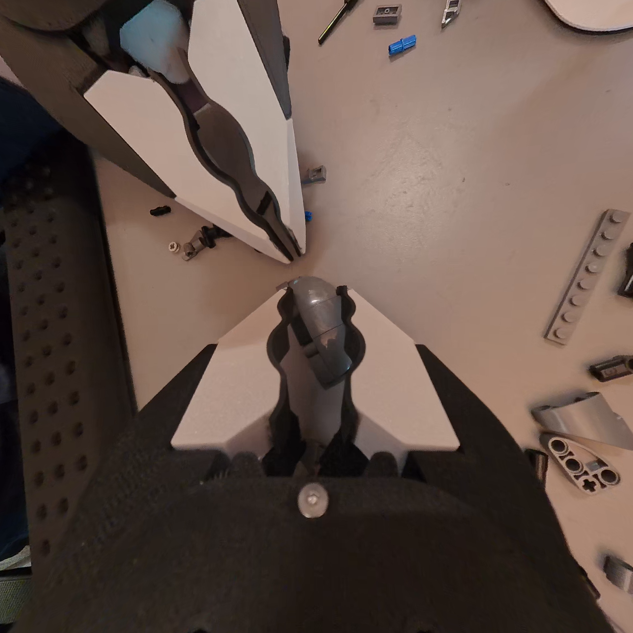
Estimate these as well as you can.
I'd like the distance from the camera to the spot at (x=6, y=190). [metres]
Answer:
0.245
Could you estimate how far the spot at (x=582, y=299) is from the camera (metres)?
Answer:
0.117
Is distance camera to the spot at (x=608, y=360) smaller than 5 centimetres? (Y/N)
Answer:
N
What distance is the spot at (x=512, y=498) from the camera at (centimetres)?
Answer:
5.3
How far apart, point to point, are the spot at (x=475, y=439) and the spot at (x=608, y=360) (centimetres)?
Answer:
10.3
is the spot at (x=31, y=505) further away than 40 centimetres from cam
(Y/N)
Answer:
N
